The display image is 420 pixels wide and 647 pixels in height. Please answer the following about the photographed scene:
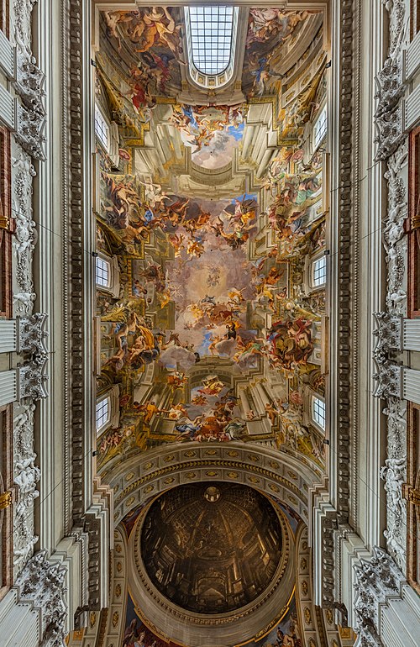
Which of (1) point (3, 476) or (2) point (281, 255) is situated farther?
(2) point (281, 255)

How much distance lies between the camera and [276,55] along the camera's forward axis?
1036 cm

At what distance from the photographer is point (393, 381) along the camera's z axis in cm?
717

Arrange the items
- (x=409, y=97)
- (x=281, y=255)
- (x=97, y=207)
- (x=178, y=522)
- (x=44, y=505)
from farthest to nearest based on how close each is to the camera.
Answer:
(x=178, y=522), (x=281, y=255), (x=97, y=207), (x=44, y=505), (x=409, y=97)

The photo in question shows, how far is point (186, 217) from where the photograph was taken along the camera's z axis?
13.4 meters

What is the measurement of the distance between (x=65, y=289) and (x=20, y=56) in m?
4.88

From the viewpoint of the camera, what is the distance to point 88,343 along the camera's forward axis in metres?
9.09

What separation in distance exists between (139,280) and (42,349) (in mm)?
6299

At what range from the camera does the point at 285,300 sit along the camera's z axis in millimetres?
12688

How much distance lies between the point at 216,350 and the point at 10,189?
947 cm

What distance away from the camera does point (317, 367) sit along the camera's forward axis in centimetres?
1102

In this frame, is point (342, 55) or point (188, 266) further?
point (188, 266)

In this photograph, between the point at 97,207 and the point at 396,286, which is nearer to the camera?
the point at 396,286

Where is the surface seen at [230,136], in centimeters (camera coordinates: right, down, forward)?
(78, -710, 1234)

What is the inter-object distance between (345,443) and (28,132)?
10803 millimetres

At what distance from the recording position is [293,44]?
32.7 ft

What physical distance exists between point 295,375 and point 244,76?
10.6 metres

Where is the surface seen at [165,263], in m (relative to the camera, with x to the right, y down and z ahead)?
(-1.83, -2.50, 13.51)

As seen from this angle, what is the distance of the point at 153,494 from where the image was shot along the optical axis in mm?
13047

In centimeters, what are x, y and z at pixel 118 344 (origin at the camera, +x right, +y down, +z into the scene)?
(-325, 73, 1159)

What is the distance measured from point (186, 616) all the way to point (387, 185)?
18.3 metres

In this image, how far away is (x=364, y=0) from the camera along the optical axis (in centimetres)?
776

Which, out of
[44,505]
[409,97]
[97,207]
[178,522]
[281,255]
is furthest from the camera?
[178,522]
